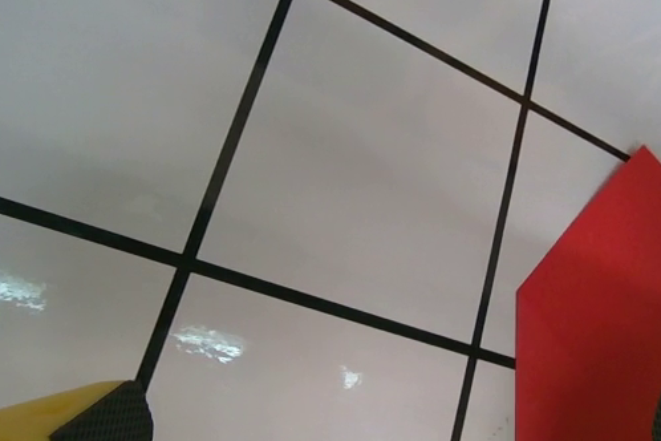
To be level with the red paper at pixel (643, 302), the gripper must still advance 0.116 meters.
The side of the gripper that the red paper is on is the right.
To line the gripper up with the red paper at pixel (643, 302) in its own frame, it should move 0.105 meters to the right and 0.061 meters down.
